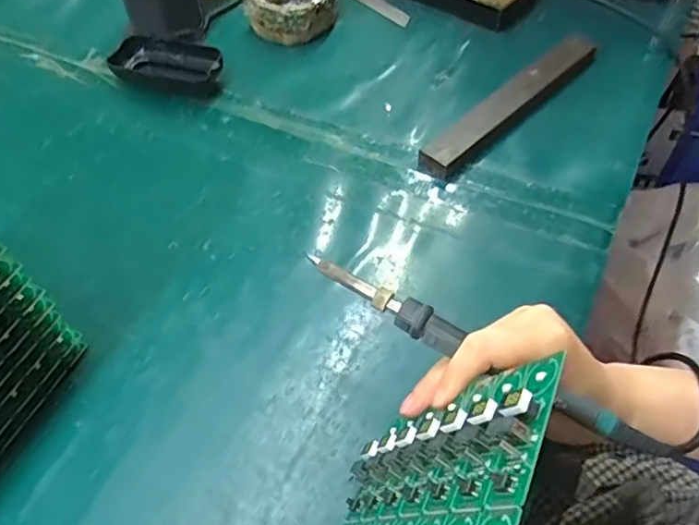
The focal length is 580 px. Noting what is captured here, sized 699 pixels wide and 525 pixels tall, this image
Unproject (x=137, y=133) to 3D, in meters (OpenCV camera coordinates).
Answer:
(-0.196, -0.119, 0.531)

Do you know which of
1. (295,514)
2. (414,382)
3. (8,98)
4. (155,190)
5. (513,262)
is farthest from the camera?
(8,98)

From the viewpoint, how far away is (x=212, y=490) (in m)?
0.340

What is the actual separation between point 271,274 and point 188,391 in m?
0.105

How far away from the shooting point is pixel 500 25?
0.590m

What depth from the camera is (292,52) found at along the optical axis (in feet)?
1.949

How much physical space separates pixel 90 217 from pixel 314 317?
0.222 metres

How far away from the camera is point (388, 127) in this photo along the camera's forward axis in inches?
20.40

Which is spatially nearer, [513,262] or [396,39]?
[513,262]

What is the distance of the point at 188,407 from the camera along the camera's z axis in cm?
36.8

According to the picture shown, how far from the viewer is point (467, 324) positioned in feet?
1.361

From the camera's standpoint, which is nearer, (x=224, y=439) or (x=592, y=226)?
(x=224, y=439)

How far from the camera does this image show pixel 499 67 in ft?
1.927

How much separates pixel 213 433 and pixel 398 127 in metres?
0.305

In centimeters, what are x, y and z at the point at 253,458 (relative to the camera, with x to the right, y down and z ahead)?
(-5.9, 12.0, 35.1)

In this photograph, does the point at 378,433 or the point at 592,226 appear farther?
the point at 592,226

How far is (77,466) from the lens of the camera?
0.351 metres

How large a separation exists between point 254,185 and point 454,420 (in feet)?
0.940

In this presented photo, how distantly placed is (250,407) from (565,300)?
0.751 ft

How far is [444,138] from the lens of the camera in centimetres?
49.6

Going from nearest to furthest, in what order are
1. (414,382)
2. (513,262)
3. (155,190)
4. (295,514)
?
1. (295,514)
2. (414,382)
3. (513,262)
4. (155,190)

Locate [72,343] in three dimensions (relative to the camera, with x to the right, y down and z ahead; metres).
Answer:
(-0.190, 0.055, 0.392)

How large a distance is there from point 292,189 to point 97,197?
0.172 metres
